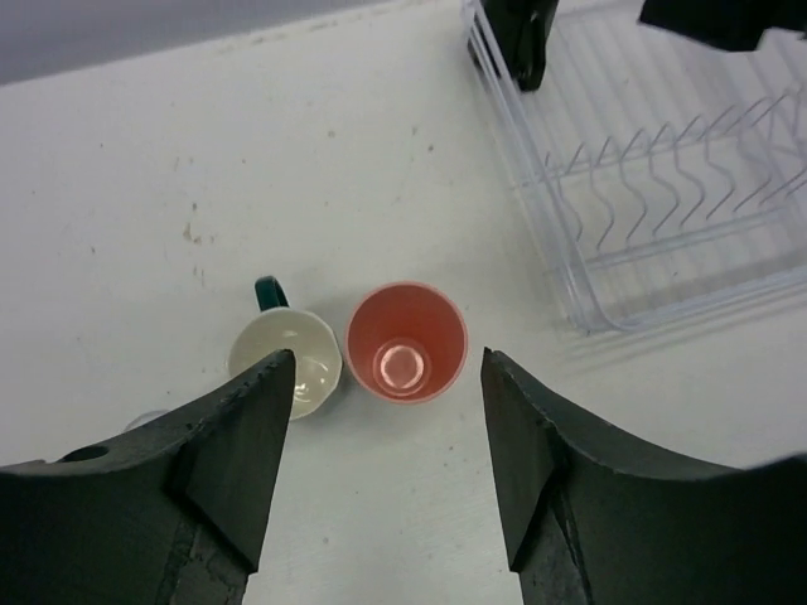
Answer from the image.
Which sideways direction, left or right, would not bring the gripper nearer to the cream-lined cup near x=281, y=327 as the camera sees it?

right

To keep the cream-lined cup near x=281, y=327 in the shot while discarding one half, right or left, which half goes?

right

